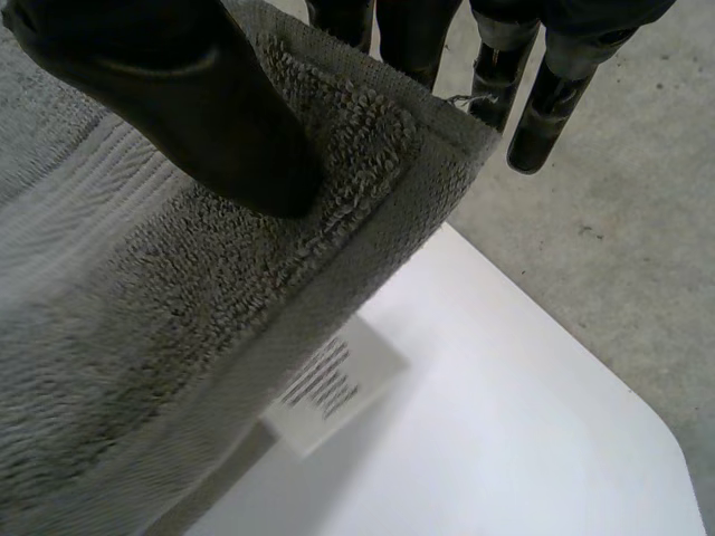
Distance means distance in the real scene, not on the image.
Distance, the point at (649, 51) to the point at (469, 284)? 304 millimetres
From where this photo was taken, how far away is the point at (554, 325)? 538 millimetres
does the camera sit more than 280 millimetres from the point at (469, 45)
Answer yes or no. yes
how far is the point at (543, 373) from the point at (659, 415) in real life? 191 millimetres
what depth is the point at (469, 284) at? 508 millimetres
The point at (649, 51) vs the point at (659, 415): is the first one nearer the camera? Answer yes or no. yes
